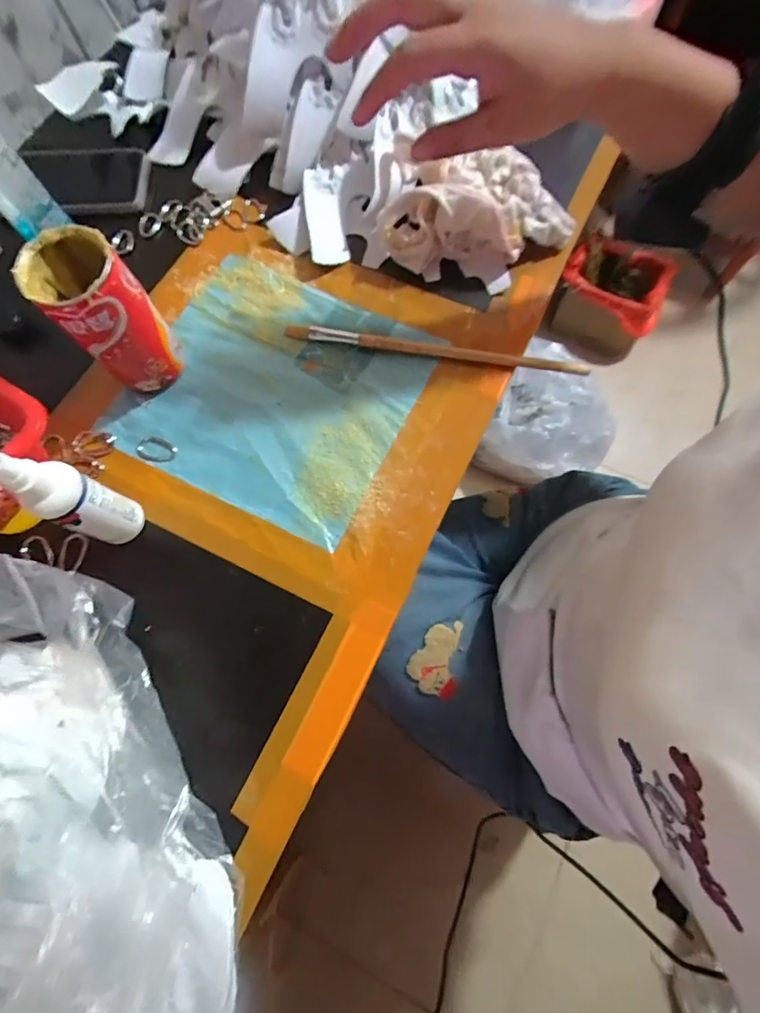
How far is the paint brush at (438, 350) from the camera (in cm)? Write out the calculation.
Edge pixels: (285, 331), (589, 371)
True size across the view ≈ 27.7 cm
Apparent size = √((589 - 285)² + (371 - 331)²) = 307 px
Focal length ≈ 460 px
Distance = focal length × true size / apparent size = 460 × 27.7 / 307 = 41.5 cm
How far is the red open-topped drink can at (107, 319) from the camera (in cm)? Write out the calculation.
Edge pixels: (24, 243), (178, 378)
True size across the view ≈ 16.3 cm
Apparent size = √((178 - 24)² + (378 - 243)²) = 205 px
Distance = focal length × true size / apparent size = 460 × 16.3 / 205 = 36.6 cm
